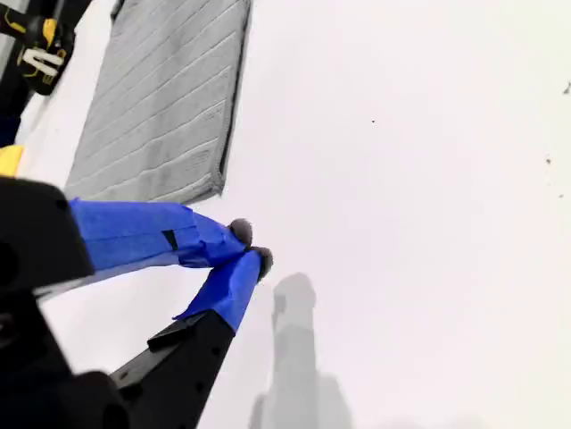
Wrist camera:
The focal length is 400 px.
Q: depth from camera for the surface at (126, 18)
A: 443 millimeters
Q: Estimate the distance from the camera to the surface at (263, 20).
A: 243 millimeters
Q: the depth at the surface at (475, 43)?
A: 138 millimeters
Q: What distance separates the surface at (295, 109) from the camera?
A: 197 millimeters
